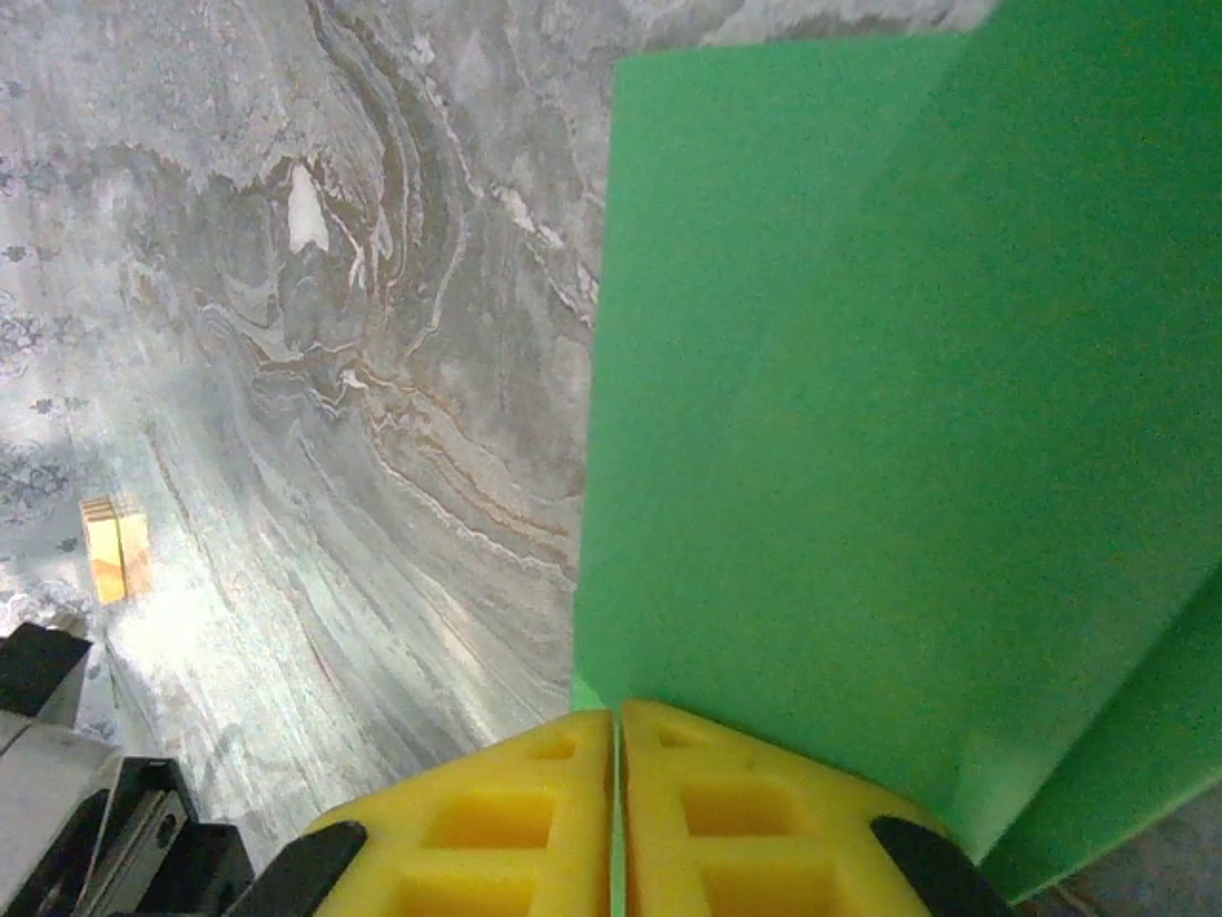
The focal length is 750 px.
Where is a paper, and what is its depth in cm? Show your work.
Pixel: (879, 421)
Edge pixels: (898, 41), (898, 789)
Span in pixels = 789 - 41 = 748 px
Physical span ≈ 6.3 cm
Distance from the camera = focal length * physical span / span in pixels = 750 * 6.3 / 748 = 6.3 cm
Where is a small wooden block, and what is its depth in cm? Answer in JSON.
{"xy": [115, 545], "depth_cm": 45.9}
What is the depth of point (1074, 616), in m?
0.054
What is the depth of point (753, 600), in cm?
7.7
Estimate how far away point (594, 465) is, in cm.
9.5
